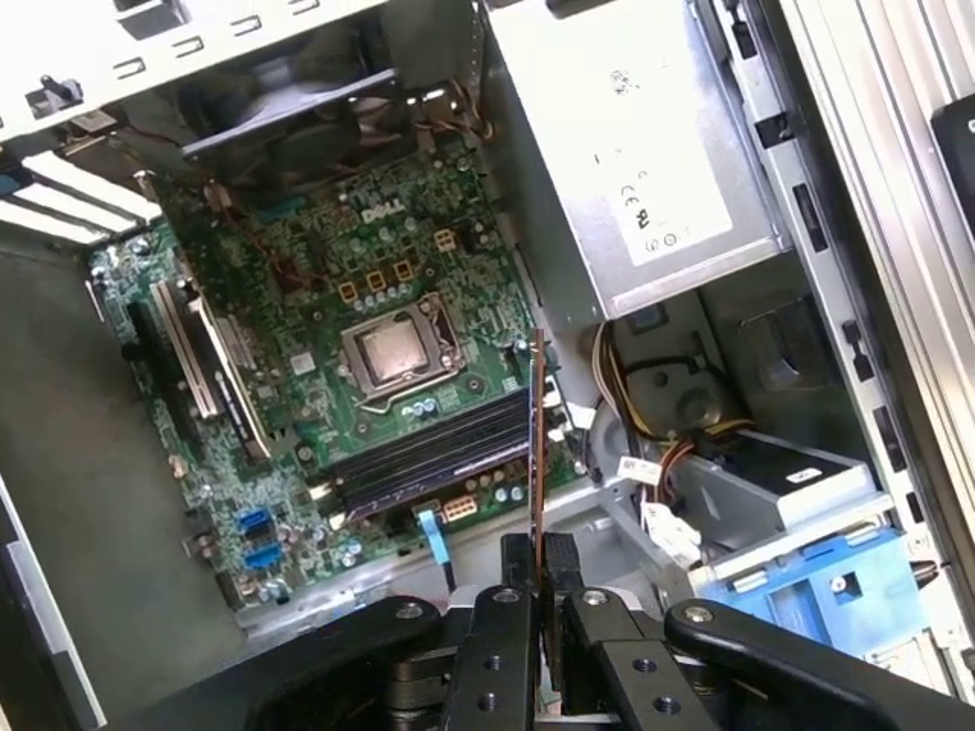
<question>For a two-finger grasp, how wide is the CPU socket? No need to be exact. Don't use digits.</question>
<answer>seven centimetres</answer>
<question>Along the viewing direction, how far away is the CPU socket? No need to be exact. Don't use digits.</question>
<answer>thirty-seven centimetres</answer>
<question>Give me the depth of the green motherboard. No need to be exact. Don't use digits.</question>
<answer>thirty-seven centimetres</answer>
